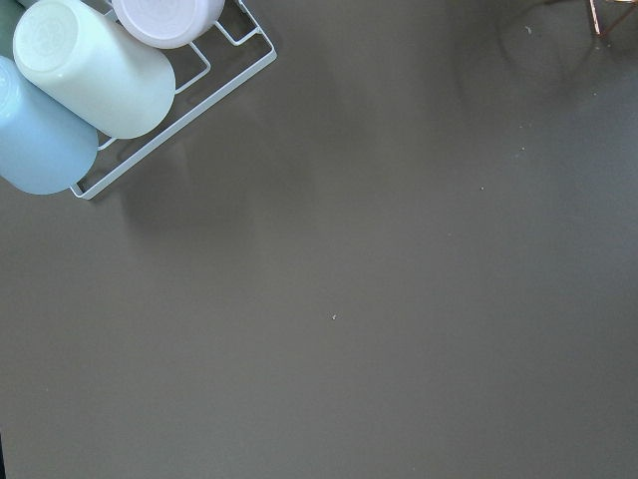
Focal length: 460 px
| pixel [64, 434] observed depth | 17.1 in. |
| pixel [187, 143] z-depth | 17.2 in. |
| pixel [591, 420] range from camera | 15.3 in. |
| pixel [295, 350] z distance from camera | 16.4 in. |
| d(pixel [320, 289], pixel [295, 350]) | 2.3 in. |
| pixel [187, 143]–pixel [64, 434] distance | 11.7 in. |
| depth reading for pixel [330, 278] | 16.4 in. |
